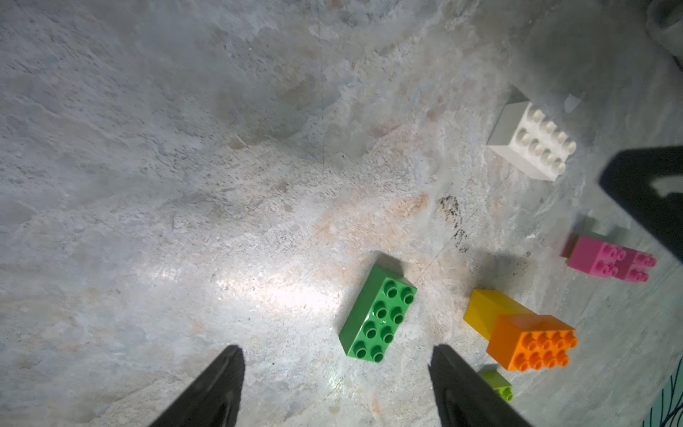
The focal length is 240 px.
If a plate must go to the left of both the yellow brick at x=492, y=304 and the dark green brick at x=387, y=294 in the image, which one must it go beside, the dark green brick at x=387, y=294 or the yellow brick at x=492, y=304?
the dark green brick
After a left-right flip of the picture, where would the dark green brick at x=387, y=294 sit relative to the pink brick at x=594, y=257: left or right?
right
